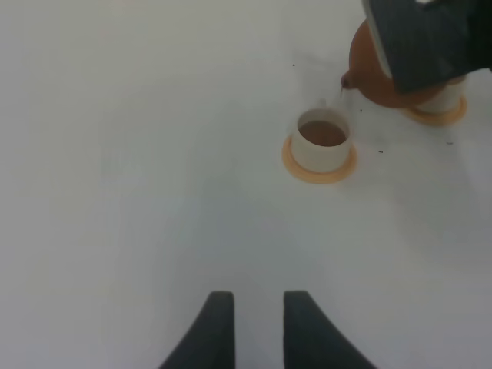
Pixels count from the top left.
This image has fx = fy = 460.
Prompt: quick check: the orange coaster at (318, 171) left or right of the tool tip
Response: right

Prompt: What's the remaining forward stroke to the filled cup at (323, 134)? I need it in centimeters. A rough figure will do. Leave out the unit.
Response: 28

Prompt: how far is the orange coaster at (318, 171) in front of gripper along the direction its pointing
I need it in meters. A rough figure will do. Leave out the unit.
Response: 0.26

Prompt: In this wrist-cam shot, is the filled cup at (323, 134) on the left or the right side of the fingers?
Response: right

